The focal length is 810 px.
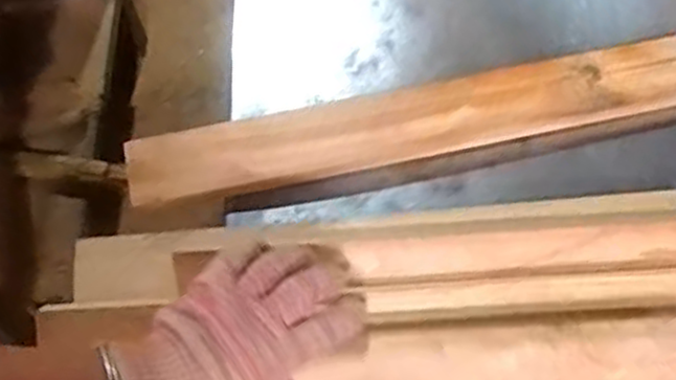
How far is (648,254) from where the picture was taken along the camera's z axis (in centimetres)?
63.9

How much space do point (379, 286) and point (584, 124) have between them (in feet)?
0.84

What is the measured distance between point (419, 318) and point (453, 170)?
6.82 inches

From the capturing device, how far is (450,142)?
73.7 centimetres

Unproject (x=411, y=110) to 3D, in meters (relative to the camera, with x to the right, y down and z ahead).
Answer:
(0.067, -0.072, 0.740)

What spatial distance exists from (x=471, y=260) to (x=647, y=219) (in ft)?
0.47

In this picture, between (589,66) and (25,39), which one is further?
(25,39)

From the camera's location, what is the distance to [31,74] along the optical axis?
4.785 ft

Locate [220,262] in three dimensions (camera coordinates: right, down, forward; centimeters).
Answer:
(-8.2, 5.0, 56.9)

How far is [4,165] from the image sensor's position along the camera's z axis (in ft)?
4.68

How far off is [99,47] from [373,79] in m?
0.83

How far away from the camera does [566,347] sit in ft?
1.91

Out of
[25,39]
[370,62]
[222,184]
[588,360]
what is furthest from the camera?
[25,39]

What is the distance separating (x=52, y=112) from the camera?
4.679 ft

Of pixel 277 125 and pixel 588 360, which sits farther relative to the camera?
pixel 277 125

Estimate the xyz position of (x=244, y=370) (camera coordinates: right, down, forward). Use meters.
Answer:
(-0.059, 0.113, 0.513)

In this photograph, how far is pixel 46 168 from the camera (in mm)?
1376

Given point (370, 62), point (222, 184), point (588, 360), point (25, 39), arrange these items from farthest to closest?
point (25, 39) > point (370, 62) > point (222, 184) > point (588, 360)

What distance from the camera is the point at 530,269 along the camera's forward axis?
632mm

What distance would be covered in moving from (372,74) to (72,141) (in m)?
0.81

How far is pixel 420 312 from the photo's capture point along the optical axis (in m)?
0.62

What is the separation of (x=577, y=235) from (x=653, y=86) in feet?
0.62

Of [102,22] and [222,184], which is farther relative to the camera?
[102,22]
